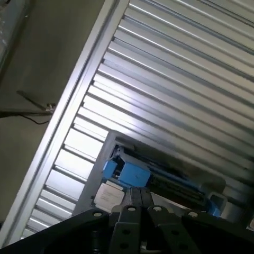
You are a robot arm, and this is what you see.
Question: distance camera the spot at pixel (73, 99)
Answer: 35.3cm or so.

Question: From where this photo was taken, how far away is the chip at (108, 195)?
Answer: I'd say 33.3cm.

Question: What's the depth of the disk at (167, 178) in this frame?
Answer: Around 21.4cm.

